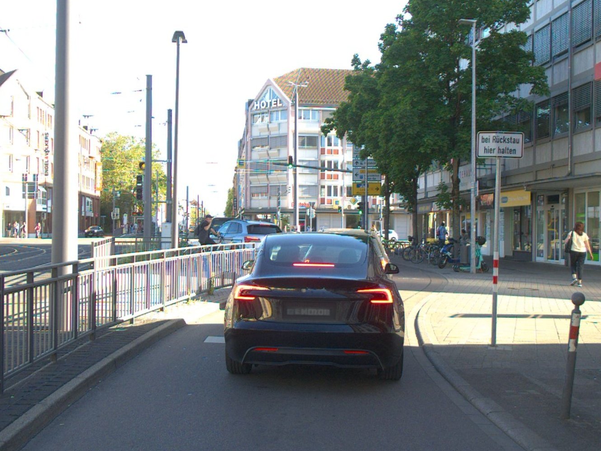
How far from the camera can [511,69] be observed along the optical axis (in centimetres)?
2926

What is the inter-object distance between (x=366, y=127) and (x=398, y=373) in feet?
90.0

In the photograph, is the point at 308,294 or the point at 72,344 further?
the point at 72,344

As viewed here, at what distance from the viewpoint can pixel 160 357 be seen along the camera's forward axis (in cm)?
839

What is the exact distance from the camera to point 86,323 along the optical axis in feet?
27.3

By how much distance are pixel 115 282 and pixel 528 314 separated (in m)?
7.63

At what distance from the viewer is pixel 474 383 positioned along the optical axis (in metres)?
7.38

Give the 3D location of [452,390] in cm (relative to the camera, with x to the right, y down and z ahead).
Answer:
(148, 153, 719)

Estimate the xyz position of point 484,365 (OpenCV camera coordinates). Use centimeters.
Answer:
(205, 148, 823)

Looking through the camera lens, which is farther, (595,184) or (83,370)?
(595,184)

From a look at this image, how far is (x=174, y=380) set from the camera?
23.6 feet

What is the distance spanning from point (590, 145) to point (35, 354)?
25966 millimetres

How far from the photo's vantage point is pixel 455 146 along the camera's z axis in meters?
30.5

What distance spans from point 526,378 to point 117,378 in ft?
13.4

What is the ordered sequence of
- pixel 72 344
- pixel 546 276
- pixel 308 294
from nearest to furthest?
pixel 308 294, pixel 72 344, pixel 546 276

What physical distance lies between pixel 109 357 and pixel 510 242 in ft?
104

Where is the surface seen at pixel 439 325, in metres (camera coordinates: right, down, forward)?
(2.15, 1.48, 11.48)

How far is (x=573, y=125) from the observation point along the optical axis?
2984 cm

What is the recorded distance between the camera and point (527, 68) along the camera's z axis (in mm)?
27662

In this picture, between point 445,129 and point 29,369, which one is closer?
point 29,369

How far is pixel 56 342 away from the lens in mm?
7306

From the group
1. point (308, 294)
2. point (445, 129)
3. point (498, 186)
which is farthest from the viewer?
point (498, 186)

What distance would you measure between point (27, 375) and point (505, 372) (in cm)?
483
